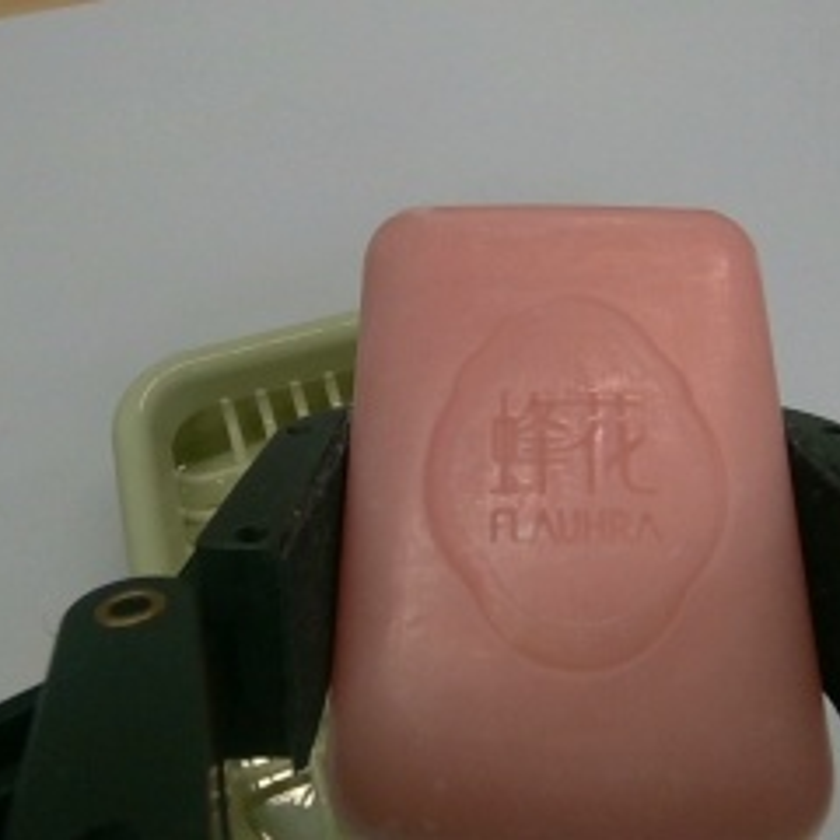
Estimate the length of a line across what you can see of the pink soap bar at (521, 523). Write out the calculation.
Real size ≈ 4.5 cm
Endpoints: (348, 523), (792, 523)
Size in pixels = 792 − 348 = 444 px
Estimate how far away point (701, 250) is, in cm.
8.3
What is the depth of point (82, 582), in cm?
18.5
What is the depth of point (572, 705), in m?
0.068
